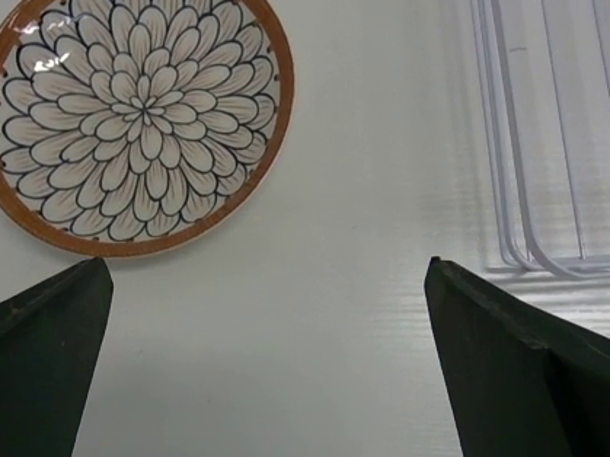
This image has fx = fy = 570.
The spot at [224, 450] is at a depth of 12.9 in.
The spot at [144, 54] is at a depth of 14.8 in.
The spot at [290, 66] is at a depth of 13.5 in.
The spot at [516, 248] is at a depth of 13.3 in.
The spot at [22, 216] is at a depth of 13.0 in.
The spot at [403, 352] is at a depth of 13.1 in.
